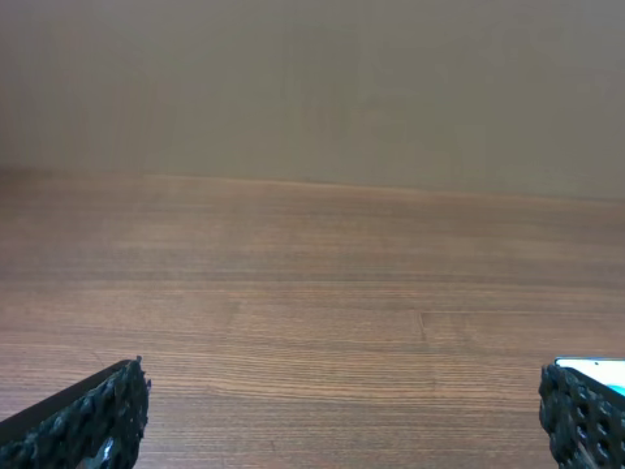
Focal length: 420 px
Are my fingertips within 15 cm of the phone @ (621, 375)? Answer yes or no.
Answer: No
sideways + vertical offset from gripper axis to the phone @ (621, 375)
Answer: Right by 20.5 cm, down by 16.4 cm
